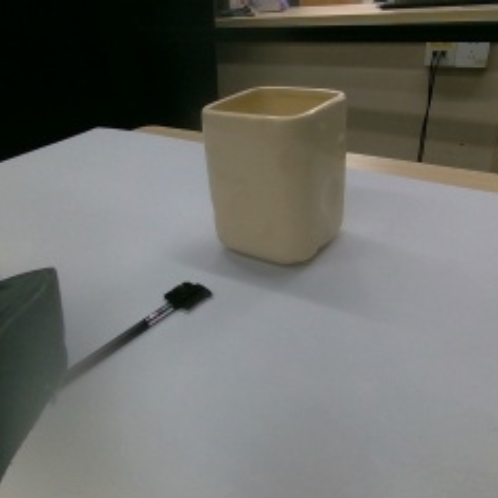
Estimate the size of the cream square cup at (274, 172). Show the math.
Real size ≈ 13.4 cm
Endpoints: (274, 87), (274, 260)
Size in pixels = 260 - 87 = 173 px
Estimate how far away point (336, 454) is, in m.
0.201
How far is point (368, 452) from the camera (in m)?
0.201
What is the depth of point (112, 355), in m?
0.268
